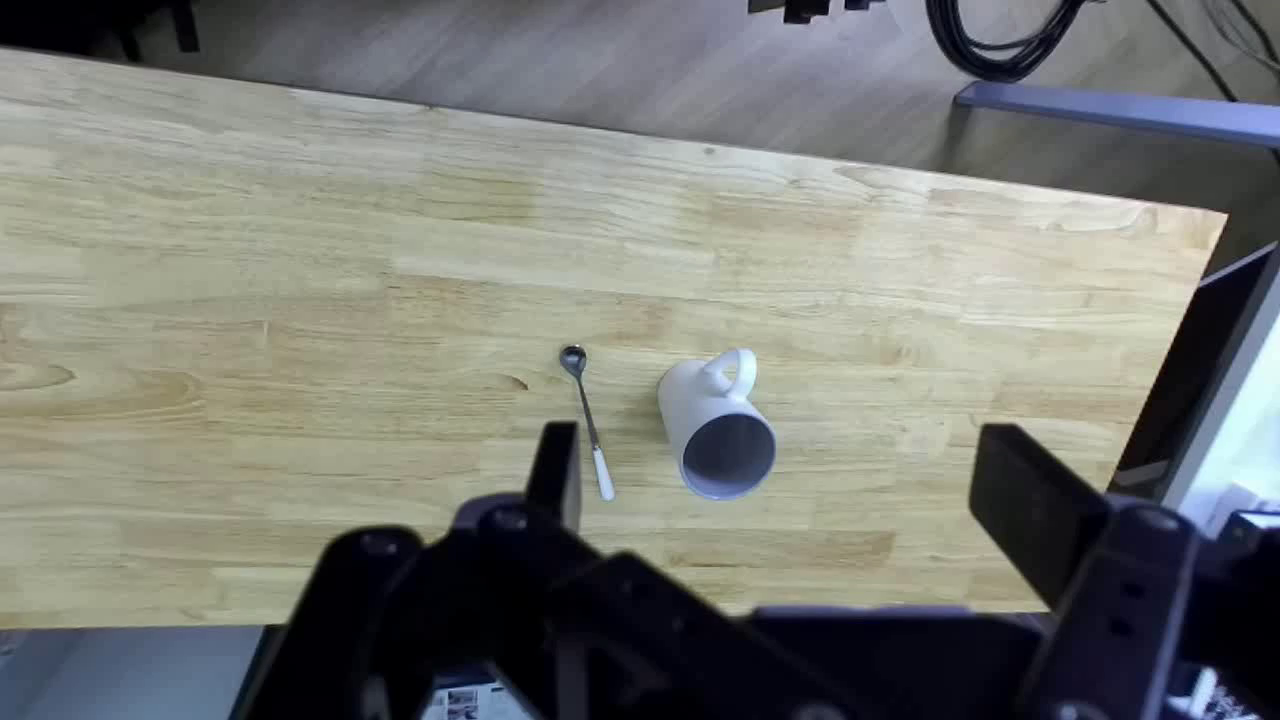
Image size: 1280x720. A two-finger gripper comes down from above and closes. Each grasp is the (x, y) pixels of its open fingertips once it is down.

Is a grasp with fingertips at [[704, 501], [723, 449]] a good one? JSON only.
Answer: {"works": true}

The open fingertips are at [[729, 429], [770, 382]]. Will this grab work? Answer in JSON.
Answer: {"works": true}

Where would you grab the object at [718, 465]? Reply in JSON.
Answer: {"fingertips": [[665, 448], [760, 402]]}

